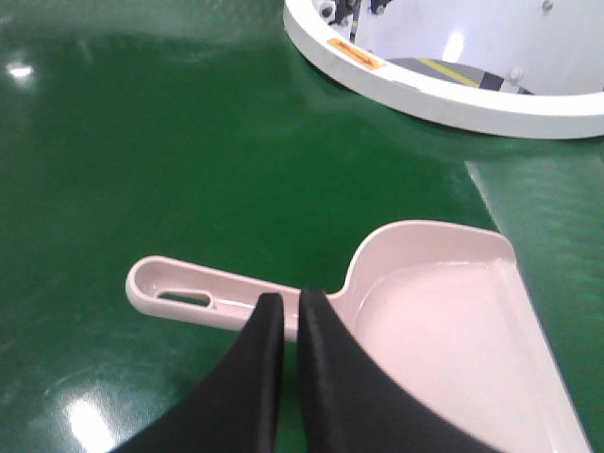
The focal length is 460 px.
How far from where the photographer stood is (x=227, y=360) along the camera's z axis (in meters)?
0.09

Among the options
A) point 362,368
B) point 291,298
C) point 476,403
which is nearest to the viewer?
point 362,368

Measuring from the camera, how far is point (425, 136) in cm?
52.8

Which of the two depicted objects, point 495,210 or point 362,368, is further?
point 495,210

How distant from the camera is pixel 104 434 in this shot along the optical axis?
284 millimetres

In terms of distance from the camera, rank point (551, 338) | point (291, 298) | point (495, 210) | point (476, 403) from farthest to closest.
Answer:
1. point (495, 210)
2. point (551, 338)
3. point (476, 403)
4. point (291, 298)

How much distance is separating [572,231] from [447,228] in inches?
6.20

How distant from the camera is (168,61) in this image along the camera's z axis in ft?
2.01

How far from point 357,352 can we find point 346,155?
0.42 m

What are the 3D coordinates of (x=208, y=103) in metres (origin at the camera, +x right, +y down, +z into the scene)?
(-0.092, -0.124, 0.551)

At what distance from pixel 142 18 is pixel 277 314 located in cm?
70.5

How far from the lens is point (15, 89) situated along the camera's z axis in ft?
1.74

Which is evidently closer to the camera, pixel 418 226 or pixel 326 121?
pixel 418 226

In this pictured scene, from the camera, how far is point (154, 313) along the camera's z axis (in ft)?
0.81

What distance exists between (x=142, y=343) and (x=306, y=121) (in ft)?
1.02

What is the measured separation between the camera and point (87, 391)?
0.989ft

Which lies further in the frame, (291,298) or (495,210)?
(495,210)

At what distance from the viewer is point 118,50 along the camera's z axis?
0.62 meters

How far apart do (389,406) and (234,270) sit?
31.9 cm

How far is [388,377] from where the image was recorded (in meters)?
0.08

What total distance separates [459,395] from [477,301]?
0.08 meters

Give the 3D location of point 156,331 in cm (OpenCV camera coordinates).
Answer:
(-9.2, 8.8, 33.4)

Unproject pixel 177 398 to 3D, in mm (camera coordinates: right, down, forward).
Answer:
(-69, 123, 302)
